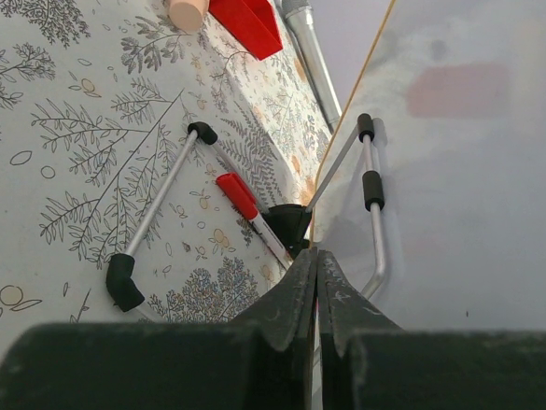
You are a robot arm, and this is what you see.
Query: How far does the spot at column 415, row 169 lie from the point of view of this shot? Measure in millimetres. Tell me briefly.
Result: It's 186 mm away.
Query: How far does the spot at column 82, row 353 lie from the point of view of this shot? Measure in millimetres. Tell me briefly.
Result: It's 35 mm away.
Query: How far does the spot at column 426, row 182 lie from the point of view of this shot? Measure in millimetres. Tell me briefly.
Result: It's 171 mm away.
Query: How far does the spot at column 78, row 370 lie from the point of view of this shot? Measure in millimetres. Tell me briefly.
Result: It's 34 mm away.
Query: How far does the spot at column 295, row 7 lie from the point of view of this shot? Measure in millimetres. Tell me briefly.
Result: It's 635 mm away.
